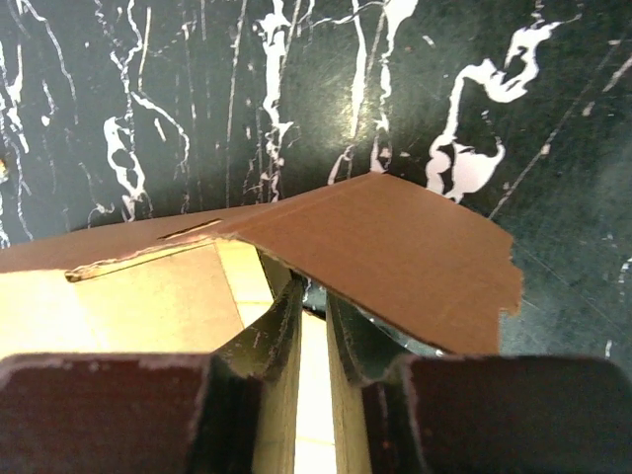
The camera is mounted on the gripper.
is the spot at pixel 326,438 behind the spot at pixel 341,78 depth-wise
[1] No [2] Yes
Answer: 2
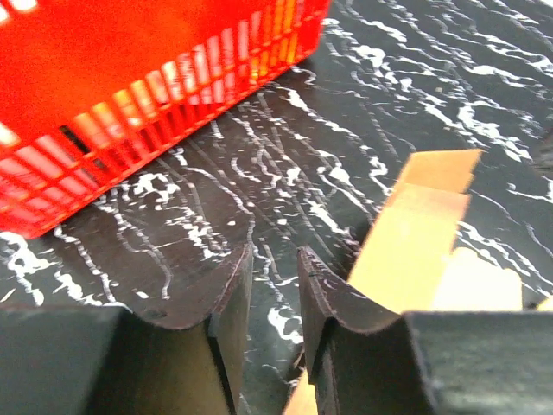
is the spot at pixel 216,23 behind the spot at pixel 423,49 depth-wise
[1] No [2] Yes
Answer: 1
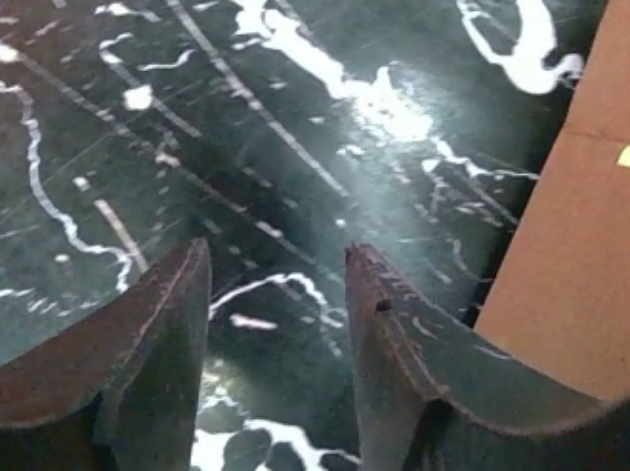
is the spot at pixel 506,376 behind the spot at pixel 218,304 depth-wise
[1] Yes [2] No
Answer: 2
